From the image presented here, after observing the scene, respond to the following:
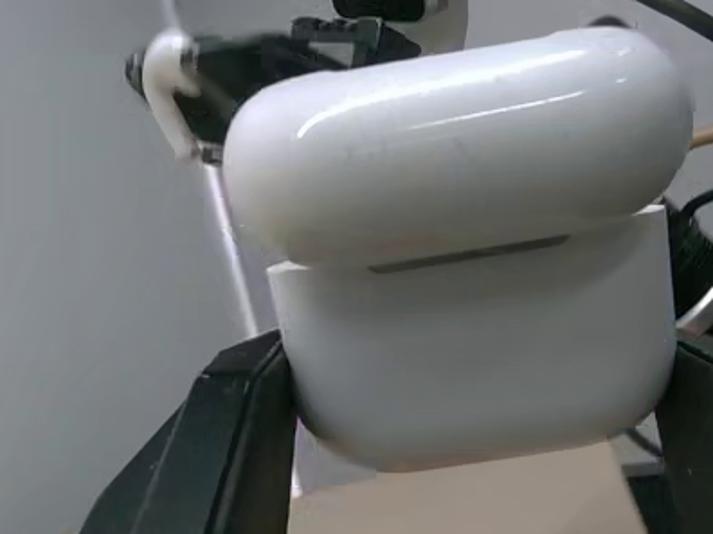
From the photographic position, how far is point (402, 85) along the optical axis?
0.074m

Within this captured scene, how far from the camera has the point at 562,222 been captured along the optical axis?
7.6cm

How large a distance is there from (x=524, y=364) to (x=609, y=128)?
30 mm

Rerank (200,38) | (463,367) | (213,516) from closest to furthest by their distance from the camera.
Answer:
(213,516) → (463,367) → (200,38)

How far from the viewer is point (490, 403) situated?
0.085 metres

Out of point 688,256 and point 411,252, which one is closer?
point 411,252

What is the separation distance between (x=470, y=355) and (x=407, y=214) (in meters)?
0.021

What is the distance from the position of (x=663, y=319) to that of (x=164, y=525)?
0.060 metres

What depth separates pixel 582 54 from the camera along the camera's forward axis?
0.071 m

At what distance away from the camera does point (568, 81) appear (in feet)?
0.231

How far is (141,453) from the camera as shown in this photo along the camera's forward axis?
0.229 feet

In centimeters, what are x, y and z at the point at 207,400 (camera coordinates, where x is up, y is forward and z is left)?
(-1.5, 7.8, 1.6)

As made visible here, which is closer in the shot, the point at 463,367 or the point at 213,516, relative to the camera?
the point at 213,516

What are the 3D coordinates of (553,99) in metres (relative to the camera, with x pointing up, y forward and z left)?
(0.017, 0.070, -0.020)

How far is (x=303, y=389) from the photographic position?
8.8 cm

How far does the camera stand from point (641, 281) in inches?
3.20

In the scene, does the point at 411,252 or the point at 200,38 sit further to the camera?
the point at 200,38

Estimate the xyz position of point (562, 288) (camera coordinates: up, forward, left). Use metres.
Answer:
(-0.003, 0.083, -0.025)

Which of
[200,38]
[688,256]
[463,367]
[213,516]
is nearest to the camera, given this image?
[213,516]

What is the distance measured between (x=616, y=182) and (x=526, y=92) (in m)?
0.013

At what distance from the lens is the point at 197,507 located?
0.203 ft

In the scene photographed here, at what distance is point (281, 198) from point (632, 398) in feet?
0.157
